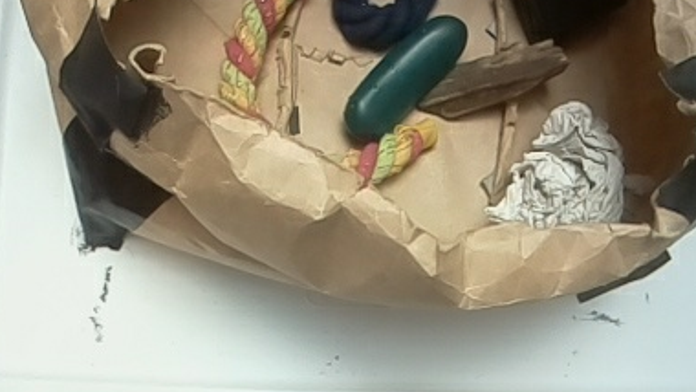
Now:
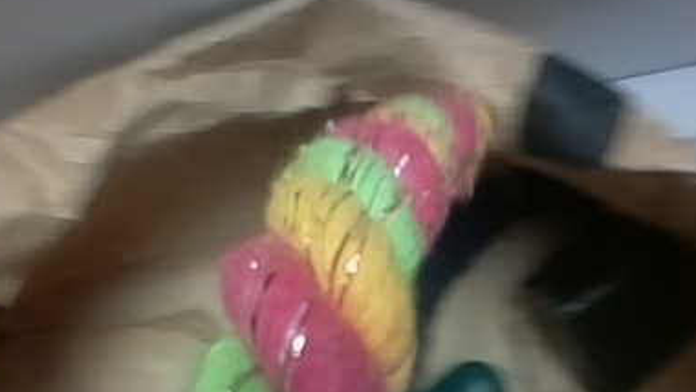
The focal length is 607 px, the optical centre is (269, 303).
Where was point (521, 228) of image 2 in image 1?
out of view
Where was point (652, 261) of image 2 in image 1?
out of view
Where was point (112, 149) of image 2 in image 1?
out of view
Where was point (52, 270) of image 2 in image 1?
out of view
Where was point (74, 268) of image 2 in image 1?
out of view
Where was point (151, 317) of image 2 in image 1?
out of view
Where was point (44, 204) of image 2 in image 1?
out of view
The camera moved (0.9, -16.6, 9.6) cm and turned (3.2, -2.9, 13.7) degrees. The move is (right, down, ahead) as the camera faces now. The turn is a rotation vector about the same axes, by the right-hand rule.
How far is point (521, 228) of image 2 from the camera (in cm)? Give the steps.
Match in image 1: out of view, so can't triangulate
Depth by eye ≈ 20.1 cm
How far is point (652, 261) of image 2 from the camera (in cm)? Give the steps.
Match in image 1: out of view, so can't triangulate
Depth by eye ≈ 15.9 cm
